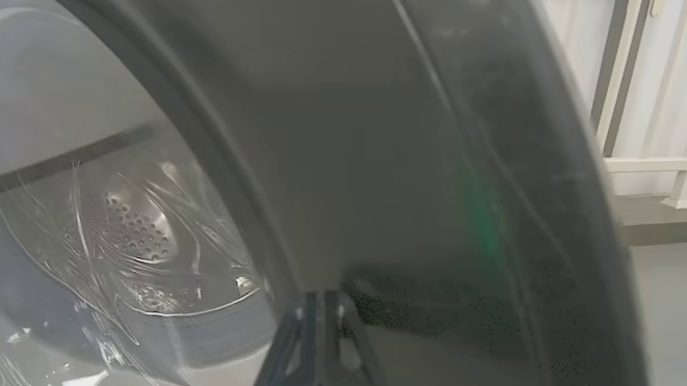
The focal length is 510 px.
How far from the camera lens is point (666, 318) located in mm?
1081

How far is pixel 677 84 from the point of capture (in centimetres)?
148.2

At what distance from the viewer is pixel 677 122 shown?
1532 millimetres

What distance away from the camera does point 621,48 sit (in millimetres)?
1411

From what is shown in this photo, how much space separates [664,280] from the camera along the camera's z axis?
4.018 feet

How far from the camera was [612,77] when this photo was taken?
145.1 cm

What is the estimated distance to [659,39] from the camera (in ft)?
4.660
